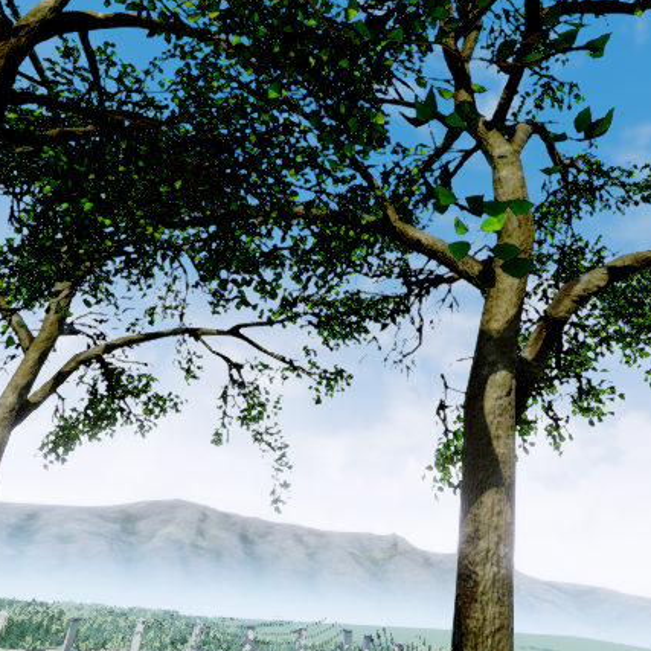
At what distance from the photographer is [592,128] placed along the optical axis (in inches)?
109

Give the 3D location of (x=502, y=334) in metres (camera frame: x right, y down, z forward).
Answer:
(2.76, 0.10, 7.29)

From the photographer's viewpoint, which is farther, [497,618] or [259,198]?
[259,198]

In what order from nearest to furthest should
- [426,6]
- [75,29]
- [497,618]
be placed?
[426,6], [497,618], [75,29]

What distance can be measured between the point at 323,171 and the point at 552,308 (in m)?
4.61

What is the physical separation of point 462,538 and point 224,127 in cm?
717

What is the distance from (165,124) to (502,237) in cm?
625

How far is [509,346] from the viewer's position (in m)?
7.22

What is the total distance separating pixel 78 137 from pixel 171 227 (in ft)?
12.1

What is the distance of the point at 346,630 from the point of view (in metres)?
32.6

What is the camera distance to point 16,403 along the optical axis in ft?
68.2

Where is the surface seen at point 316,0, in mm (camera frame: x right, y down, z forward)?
(-79, -3396, 4781)

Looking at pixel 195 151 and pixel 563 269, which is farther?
pixel 563 269

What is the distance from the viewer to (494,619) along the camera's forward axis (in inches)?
236

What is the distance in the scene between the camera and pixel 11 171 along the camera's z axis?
1350 cm

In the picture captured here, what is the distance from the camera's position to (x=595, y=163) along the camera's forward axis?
18490 mm

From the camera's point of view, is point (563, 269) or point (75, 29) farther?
point (563, 269)

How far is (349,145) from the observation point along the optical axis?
17.5ft

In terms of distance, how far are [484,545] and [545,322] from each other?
367cm

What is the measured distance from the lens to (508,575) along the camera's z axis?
6.21 metres

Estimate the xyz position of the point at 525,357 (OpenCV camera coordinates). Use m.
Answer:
(3.25, 0.47, 7.60)

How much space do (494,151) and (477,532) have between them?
6957 mm

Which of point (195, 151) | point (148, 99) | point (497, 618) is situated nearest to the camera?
point (497, 618)
